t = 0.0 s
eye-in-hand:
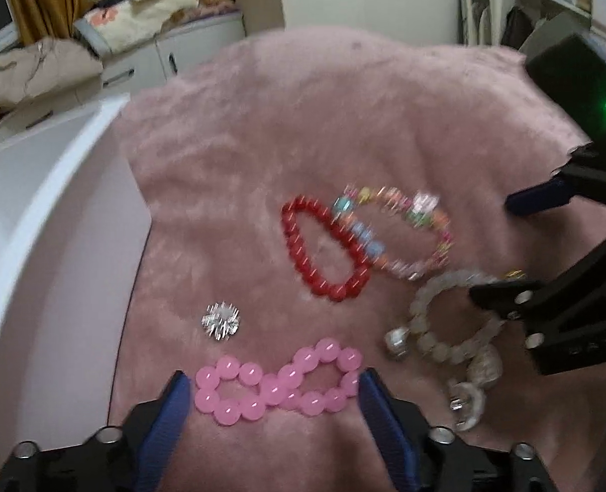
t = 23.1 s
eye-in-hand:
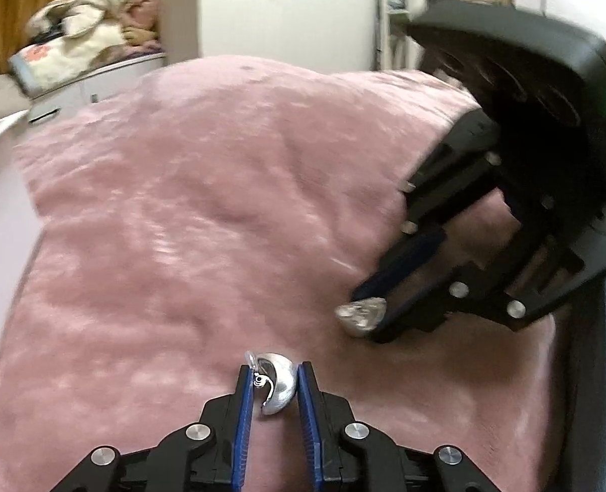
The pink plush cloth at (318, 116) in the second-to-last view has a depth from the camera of 25.8 cm.
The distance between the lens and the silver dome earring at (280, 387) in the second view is 10.5 cm.
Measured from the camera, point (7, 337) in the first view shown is 6.2 cm away.
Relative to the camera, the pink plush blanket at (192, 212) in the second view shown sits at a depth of 20.8 cm.
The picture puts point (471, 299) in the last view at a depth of 11.5 cm.
